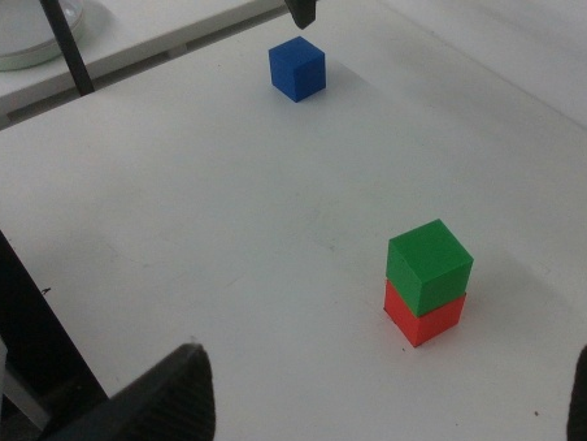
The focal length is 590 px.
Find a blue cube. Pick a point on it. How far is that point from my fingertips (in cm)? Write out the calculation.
Where the fingertips would meet: pixel (392, 389), depth ≈ 11.9 cm
Blue cube: pixel (295, 68), depth ≈ 69.9 cm
Ahead = object depth − fingertip depth = 69.9 − 11.9 = 58.0 cm
Right of the fingertips ≈ -8.3 cm
Down from the fingertips ≈ -22.7 cm
Total distance = √(ahead² + right² + down²) = √(58.0² + (-8.3)² + (-22.7)²) = 62.8 cm
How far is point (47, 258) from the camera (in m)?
0.578
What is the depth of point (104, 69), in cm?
78.3
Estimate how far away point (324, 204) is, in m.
0.632
